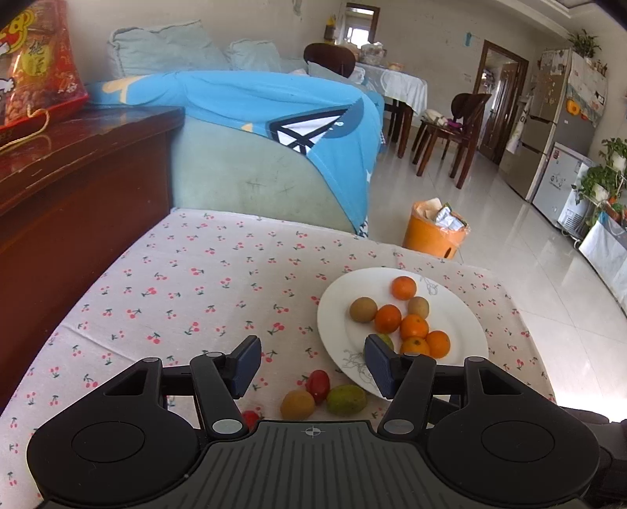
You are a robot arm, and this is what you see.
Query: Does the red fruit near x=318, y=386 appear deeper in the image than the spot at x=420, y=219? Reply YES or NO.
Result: NO.
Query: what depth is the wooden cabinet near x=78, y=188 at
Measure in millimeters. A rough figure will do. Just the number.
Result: 233
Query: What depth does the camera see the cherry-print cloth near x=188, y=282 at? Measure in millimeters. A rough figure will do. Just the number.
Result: 320
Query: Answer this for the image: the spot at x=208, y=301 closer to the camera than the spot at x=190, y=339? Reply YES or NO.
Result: NO.
